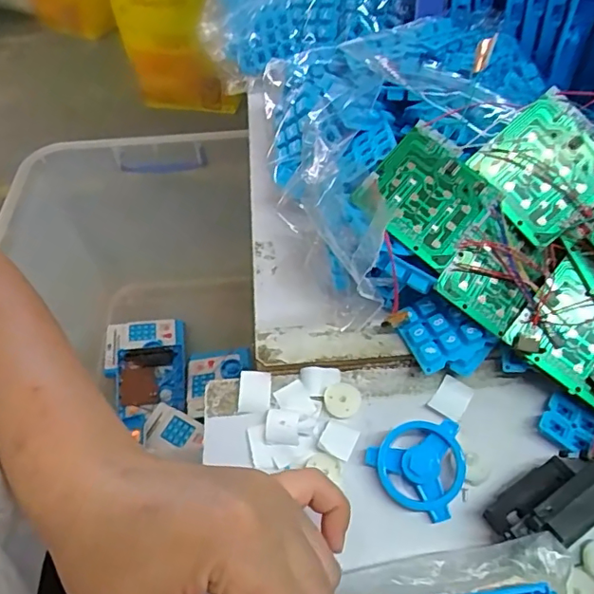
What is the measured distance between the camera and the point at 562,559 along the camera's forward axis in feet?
0.84

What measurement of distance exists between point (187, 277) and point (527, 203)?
3.277 feet

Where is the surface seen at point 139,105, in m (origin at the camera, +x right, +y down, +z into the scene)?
(-0.494, -0.598, 1.681)

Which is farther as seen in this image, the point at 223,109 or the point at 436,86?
the point at 223,109

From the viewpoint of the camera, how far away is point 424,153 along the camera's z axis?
0.34 meters

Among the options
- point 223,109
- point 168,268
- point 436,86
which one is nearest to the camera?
point 436,86

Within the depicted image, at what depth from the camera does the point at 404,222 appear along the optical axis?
329 millimetres

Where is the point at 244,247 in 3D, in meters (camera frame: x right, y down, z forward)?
(-0.119, -0.112, 1.213)

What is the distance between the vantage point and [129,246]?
49.04 inches

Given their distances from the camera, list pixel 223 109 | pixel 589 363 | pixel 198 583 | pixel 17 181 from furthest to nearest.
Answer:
pixel 223 109 > pixel 17 181 > pixel 589 363 > pixel 198 583

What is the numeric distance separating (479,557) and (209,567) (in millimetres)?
146

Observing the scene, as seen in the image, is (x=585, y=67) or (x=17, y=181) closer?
(x=585, y=67)

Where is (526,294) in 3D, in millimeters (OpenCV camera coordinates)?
(141, -1, 330)

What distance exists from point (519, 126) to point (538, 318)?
0.12 m

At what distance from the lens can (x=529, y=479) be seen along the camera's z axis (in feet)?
0.98

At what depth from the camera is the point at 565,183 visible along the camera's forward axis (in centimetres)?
33.5

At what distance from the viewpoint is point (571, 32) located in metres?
0.41

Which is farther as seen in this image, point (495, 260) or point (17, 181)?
point (17, 181)

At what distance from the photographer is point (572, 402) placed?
0.33m

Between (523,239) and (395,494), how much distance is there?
175 mm

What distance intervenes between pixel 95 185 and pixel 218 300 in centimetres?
38.1

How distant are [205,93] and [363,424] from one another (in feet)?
4.67

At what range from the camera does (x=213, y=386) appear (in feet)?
1.17
